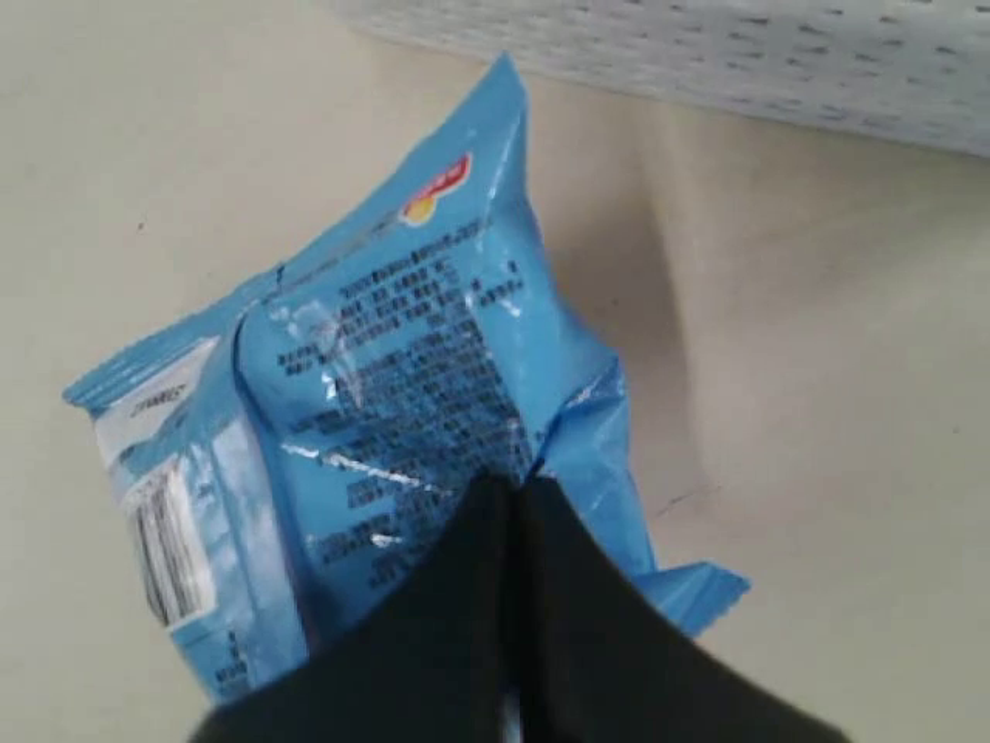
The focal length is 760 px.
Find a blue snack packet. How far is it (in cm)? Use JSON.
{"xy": [294, 437], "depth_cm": 12.2}
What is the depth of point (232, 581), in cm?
12.1
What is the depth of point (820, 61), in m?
0.121
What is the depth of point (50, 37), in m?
0.223
